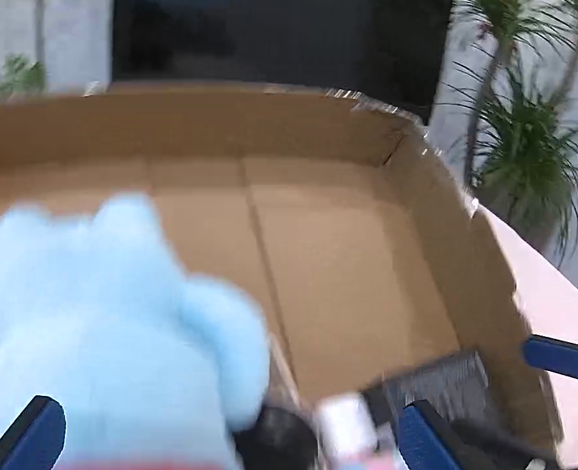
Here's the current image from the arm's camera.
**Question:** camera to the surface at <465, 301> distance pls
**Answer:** Approx. 33.6 cm.

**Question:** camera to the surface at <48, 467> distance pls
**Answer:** Approx. 8.1 cm.

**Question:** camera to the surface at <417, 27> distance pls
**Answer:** Approx. 124.0 cm.

